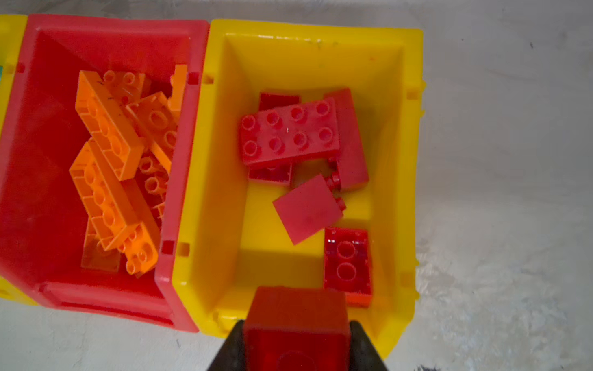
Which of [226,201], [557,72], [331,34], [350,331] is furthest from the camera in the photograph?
[557,72]

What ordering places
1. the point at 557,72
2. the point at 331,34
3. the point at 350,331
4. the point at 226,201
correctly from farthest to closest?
the point at 557,72 > the point at 226,201 > the point at 331,34 > the point at 350,331

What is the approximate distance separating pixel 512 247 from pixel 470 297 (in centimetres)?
4.7

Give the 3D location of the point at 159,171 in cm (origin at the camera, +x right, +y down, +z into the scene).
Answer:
(-10.6, -1.0, 21.3)

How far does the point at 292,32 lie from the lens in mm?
153

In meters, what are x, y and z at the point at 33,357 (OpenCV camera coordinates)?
(-0.218, 0.133, 0.226)

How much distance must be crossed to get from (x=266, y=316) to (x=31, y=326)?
0.880 feet

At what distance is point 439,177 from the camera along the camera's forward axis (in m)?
0.21

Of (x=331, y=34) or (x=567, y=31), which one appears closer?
(x=331, y=34)

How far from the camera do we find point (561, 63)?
0.21 meters

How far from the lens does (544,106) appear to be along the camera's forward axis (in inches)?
8.25

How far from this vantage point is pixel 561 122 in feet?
0.68

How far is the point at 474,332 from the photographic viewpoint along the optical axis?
0.638 feet

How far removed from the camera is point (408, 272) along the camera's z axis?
0.13 metres

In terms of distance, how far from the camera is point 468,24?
0.22 metres

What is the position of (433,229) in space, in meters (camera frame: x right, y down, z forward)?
(0.104, 0.031, 0.206)

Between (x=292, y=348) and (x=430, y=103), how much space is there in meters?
0.21

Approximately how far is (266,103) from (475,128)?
162 mm

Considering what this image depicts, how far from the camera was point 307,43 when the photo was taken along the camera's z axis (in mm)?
154

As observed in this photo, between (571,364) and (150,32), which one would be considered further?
(571,364)

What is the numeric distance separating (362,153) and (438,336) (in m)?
0.14

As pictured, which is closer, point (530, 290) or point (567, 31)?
point (530, 290)

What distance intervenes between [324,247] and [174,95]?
0.14 meters
